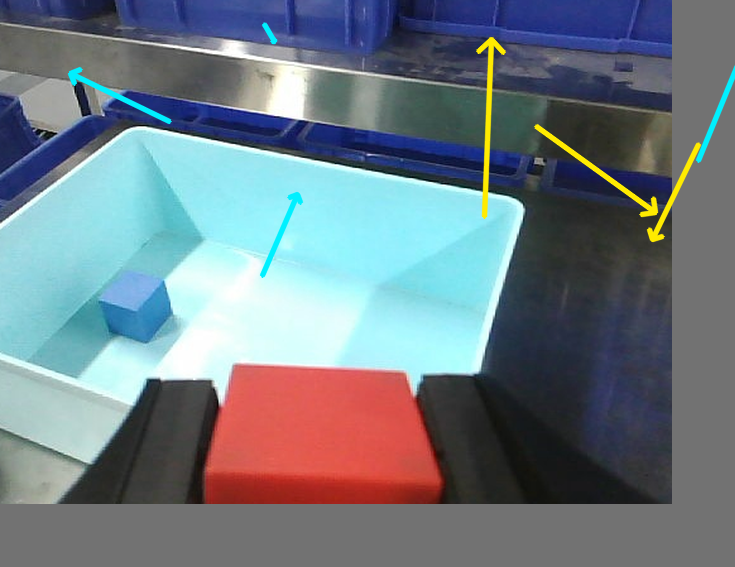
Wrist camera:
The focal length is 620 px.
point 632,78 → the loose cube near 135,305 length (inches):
18.8
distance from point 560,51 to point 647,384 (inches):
15.0
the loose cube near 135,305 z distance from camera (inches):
17.0
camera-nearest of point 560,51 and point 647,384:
point 647,384
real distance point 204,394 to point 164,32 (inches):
25.8
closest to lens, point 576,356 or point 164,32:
point 576,356
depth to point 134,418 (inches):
3.9
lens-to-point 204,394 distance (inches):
4.3
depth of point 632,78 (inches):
23.0
